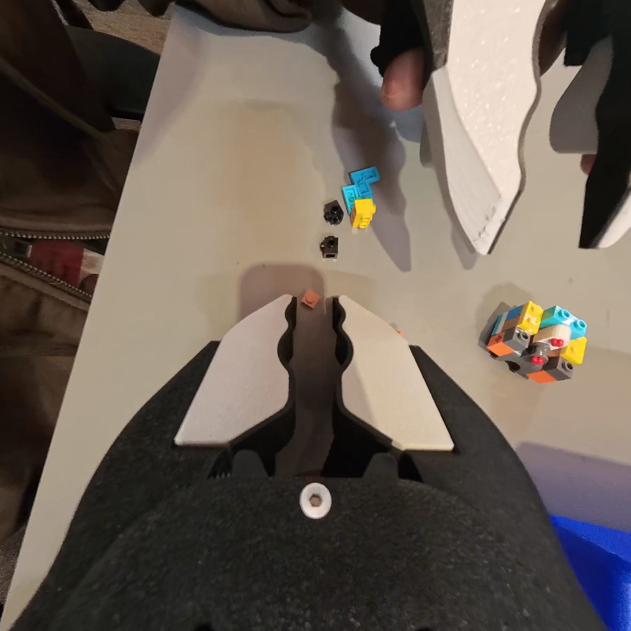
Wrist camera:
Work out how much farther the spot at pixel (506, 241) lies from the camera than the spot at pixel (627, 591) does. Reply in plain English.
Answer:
About 7.3 cm.
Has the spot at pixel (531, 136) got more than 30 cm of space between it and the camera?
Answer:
No
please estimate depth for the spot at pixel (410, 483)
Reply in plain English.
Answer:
I'd estimate 5.3 cm.
